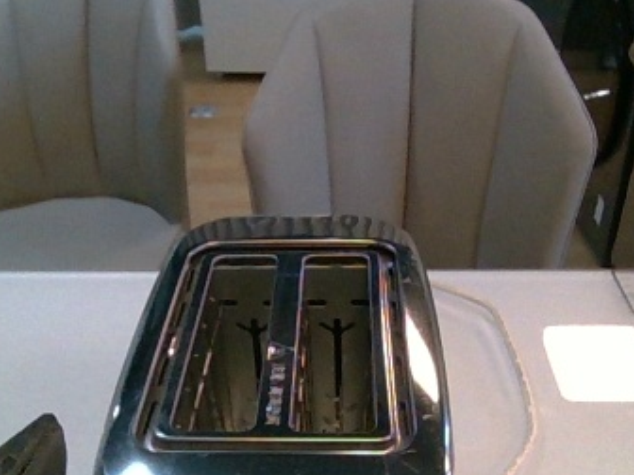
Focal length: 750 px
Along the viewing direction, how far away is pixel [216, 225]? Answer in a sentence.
The estimated depth of pixel [216, 225] from the camera is 0.463m.

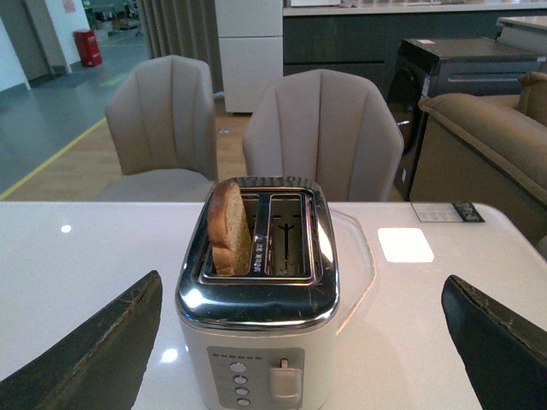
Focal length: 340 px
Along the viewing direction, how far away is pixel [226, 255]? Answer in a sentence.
The estimated depth of pixel [226, 255] from the camera is 0.326m.

